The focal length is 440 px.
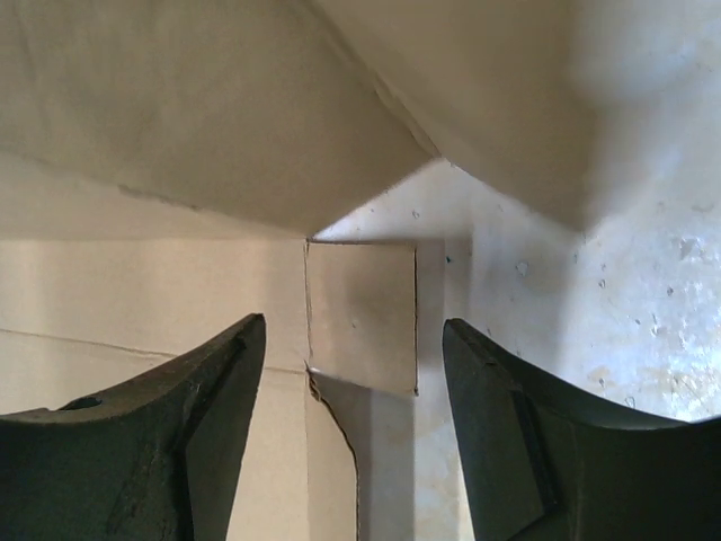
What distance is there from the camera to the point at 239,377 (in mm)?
119

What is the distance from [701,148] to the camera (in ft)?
0.432

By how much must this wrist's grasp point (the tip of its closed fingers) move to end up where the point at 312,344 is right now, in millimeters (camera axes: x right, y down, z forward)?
(-17, 11, 45)

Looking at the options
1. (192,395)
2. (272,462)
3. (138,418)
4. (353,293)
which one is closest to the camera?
(138,418)

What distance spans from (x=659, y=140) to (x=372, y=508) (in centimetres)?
17.6

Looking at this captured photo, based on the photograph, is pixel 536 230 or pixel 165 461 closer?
pixel 165 461

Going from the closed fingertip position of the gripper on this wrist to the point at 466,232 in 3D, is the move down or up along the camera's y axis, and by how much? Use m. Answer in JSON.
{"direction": "up", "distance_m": 0.035}

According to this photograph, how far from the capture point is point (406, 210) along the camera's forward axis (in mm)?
171

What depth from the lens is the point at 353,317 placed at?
18.5 cm

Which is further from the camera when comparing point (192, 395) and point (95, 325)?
point (95, 325)

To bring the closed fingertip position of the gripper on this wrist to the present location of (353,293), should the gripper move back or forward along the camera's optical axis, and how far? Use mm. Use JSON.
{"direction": "forward", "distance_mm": 35}

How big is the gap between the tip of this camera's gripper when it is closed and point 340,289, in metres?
0.040

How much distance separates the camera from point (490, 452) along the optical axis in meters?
0.100

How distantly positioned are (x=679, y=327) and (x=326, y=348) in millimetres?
129

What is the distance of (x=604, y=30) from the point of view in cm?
13.9

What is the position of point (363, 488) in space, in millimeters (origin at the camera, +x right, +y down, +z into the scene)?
(1, 93, 190)

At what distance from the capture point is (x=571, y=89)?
14.4 cm

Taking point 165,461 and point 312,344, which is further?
point 312,344

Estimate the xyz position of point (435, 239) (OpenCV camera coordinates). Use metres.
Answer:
(0.028, -0.013, 0.168)

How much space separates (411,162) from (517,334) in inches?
2.94

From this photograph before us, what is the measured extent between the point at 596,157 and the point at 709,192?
1.31 inches

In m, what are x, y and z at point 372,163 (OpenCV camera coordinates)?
(0.005, -0.043, 0.171)

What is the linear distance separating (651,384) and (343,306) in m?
0.114

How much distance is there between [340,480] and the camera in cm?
19.5

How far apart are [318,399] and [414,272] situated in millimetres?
73

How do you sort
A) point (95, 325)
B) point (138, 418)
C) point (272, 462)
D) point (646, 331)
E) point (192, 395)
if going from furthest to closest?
point (95, 325)
point (272, 462)
point (646, 331)
point (192, 395)
point (138, 418)

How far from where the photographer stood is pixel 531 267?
0.507ft
